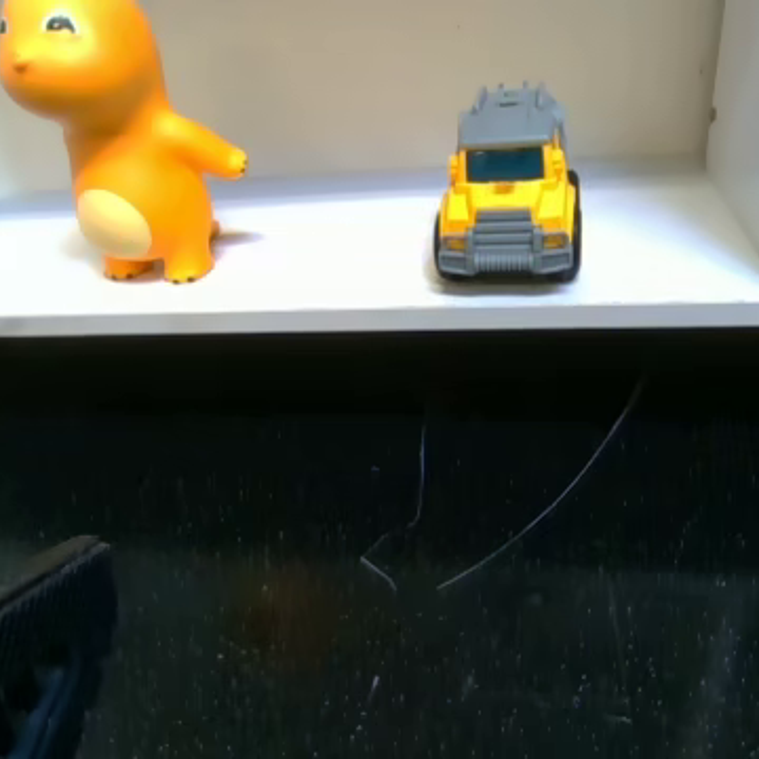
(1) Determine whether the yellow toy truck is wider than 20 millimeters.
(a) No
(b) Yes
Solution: (b) Yes
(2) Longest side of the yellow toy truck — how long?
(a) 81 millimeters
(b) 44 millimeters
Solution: (a) 81 millimeters
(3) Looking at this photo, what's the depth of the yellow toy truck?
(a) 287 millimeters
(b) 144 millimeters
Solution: (a) 287 millimeters
